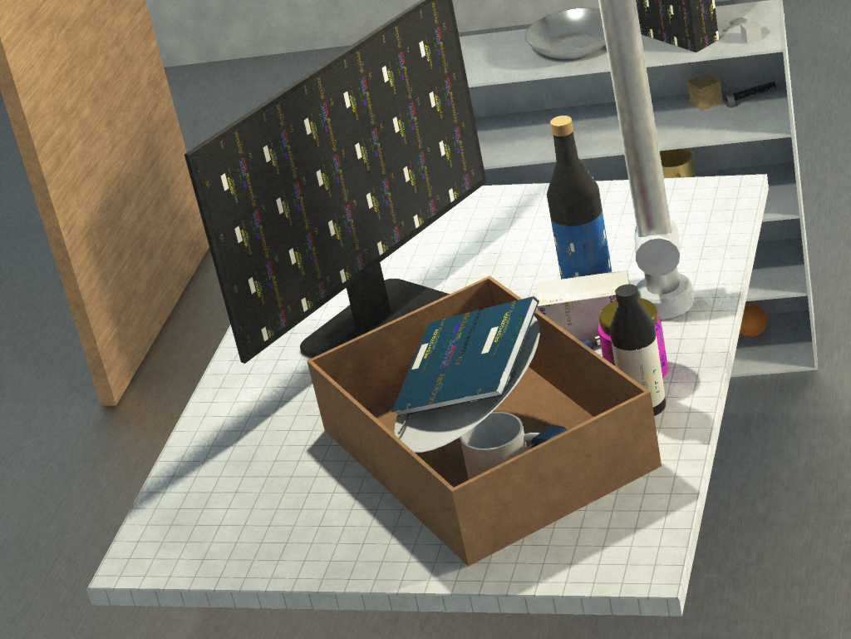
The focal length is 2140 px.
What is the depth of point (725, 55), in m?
3.779
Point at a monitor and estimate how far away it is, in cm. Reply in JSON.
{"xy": [340, 183], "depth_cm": 306.3}
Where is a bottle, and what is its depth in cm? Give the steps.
Position in the image: (575, 210)
Endpoints: (560, 116), (586, 275)
Span in the image = √((586 − 560)² + (275 − 116)²) = 161 px
True span ≈ 24.4 cm
Depth = focal length × true span / span in the image = 2140 × 24.4 / 161 = 324.3 cm
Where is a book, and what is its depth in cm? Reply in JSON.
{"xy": [466, 357], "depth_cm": 284.4}
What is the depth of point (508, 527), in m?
2.717
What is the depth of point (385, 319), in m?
3.222
